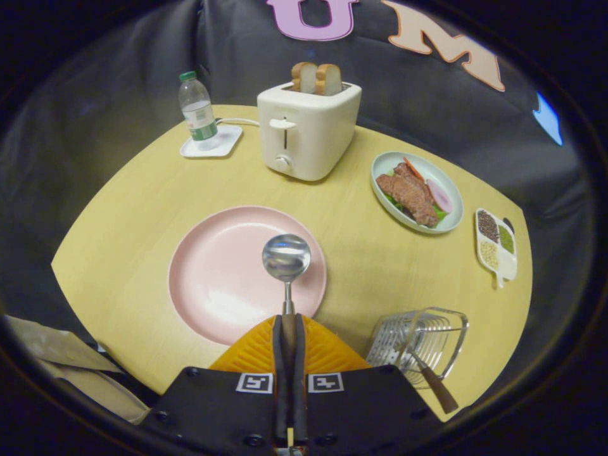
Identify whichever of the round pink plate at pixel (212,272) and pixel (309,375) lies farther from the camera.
It's the round pink plate at pixel (212,272).

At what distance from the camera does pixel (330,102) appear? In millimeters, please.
Approximately 225 mm.

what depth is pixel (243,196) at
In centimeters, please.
Around 34.1 cm.

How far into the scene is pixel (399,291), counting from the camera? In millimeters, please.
Approximately 261 mm.

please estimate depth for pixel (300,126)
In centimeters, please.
Depth: 25.1 cm.

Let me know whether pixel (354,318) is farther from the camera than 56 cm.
nope

